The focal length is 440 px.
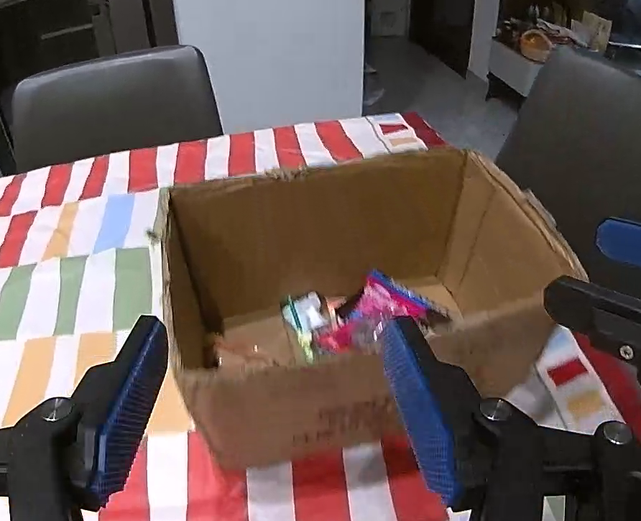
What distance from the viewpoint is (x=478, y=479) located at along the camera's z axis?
0.070 metres

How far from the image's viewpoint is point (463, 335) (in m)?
0.210

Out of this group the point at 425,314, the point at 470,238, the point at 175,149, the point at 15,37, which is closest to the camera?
the point at 425,314

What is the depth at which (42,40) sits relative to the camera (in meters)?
2.515

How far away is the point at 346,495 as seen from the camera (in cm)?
28.1

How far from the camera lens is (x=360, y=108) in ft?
4.857

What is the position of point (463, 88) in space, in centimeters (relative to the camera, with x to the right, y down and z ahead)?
(92.8, -105.7, 253.5)

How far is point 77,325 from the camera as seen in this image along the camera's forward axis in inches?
14.75

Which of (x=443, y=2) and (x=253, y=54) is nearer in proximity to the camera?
(x=253, y=54)

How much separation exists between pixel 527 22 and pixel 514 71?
0.316 metres

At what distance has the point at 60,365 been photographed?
0.341 m

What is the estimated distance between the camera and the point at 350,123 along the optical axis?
651mm

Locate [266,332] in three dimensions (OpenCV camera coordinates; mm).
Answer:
(-45, 61, 370)

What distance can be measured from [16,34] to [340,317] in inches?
137.72

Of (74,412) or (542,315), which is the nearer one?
(74,412)

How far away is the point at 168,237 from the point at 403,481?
0.232 meters

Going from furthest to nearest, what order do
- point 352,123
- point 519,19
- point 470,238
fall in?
point 519,19 > point 352,123 > point 470,238

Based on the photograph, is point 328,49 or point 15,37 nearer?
point 328,49

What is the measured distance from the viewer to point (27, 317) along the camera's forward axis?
1.227ft

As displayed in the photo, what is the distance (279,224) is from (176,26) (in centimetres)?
111.5

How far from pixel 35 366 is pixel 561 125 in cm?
85.1

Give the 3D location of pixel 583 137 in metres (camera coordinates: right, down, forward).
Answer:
(0.469, -0.199, 0.657)

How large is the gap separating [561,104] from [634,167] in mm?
182
